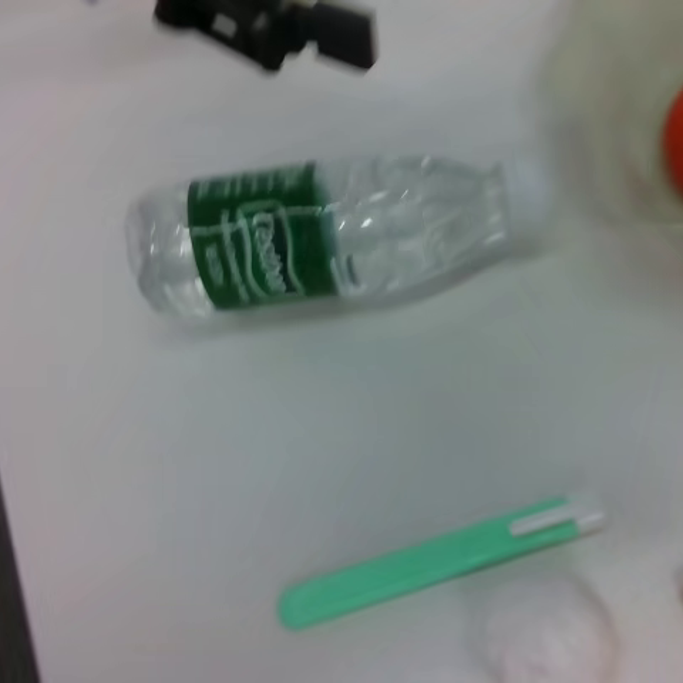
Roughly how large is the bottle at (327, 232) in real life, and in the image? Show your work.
Real size ≈ 18.5 cm
Opposite edges: (130, 252), (546, 210)
Apparent size = √((546 − 130)² + (252 − 210)²) = 418 px
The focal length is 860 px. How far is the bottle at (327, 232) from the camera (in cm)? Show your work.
Distance = focal length × real size ÷ apparent size = 860 × 18.5 ÷ 418 = 38.1 cm
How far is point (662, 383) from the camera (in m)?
0.352
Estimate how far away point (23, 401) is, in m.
0.379
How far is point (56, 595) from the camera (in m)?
0.335
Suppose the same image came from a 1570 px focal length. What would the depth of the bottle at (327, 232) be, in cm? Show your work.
Distance = focal length × real size ÷ apparent size = 1570 × 18.5 ÷ 418 = 69.5 cm
